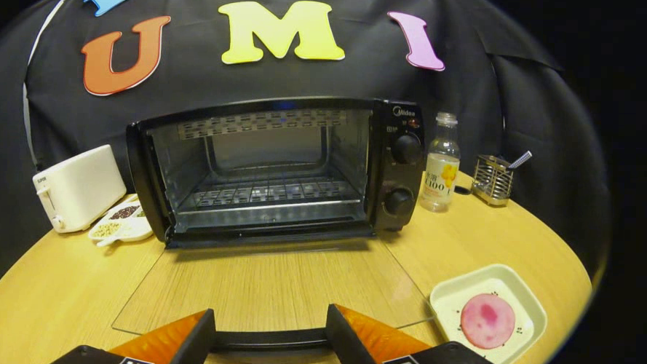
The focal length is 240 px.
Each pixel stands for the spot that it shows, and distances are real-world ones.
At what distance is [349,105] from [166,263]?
0.289 m

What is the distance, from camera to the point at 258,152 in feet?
1.537

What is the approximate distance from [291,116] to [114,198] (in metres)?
0.440

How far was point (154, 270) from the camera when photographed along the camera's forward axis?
0.654 feet

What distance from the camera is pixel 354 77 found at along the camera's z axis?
569 millimetres

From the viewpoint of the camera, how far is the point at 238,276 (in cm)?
21.2

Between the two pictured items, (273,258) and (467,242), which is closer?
(273,258)

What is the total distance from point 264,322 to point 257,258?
9.6cm

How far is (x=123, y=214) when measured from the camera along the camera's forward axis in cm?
29.7

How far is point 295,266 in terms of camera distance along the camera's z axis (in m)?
0.234

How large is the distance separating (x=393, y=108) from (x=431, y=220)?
210 mm

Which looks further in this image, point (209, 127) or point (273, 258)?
point (273, 258)

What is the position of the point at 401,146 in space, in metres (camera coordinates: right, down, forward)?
(0.082, -0.043, 0.231)

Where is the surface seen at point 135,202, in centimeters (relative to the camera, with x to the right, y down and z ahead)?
(-35.3, 3.2, 33.6)

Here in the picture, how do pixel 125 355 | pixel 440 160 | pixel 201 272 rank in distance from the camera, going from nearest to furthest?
pixel 125 355
pixel 201 272
pixel 440 160

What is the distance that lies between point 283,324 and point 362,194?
7.12 inches

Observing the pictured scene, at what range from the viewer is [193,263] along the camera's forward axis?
0.223 meters

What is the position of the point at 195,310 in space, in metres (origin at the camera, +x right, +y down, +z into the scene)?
(-0.113, 0.133, 0.158)

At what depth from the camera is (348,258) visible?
25.2 centimetres

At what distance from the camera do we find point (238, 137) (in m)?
0.440

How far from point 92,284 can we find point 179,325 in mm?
208

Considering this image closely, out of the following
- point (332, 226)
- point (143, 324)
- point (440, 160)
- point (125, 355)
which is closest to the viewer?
point (125, 355)

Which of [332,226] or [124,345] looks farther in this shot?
[332,226]
